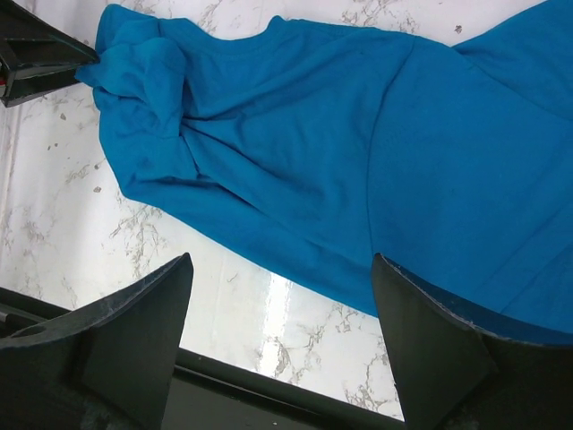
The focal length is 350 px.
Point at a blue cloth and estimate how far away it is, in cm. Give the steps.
Location: (319, 147)
Edge pixels: (325, 24), (325, 295)
Size in the image = 295 - 24 = 271 px
Actual size ≈ 23.0 cm
Distance from the camera = focal length * actual size / size in the image = 350 * 23.0 / 271 = 29.7 cm
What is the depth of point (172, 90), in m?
0.30
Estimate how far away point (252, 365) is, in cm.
31.5
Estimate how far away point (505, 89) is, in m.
0.25
